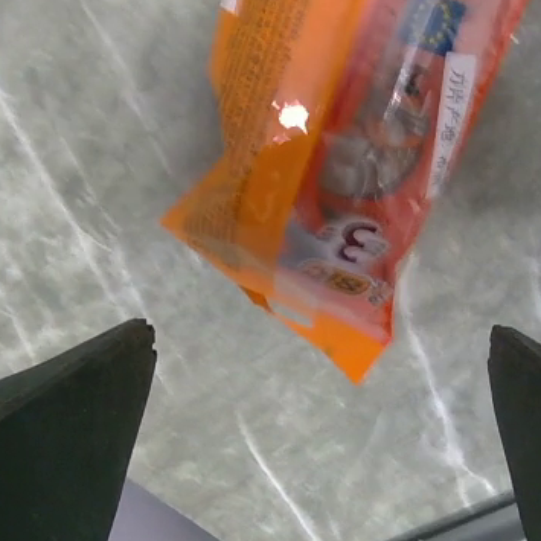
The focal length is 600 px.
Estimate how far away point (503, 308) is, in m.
0.20
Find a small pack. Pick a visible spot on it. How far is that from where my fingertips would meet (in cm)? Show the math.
Where the fingertips would meet: pixel (320, 338), depth ≈ 14.9 cm
Small pack: pixel (331, 127), depth ≈ 13.0 cm
Ahead = object depth - fingertip depth = 13.0 - 14.9 = -1.9 cm
Right of the fingertips ≈ 0.3 cm
Down from the fingertips ≈ -4.8 cm
Total distance = sqrt(ahead^2 + right^2 + down^2) = sqrt((-1.9)^2 + 0.3^2 + (-4.8)^2) = 5.2 cm
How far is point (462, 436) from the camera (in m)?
0.24
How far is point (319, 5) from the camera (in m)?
0.12
